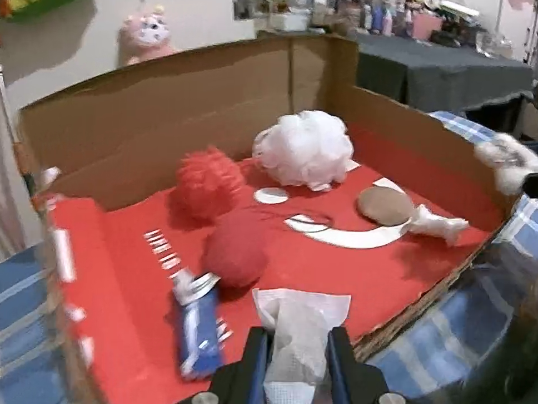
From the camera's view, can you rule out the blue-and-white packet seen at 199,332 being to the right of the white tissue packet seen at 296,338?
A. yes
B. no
A
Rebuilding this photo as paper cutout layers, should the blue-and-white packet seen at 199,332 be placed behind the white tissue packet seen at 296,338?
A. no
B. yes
B
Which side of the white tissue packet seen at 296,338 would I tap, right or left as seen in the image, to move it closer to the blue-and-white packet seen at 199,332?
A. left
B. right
B
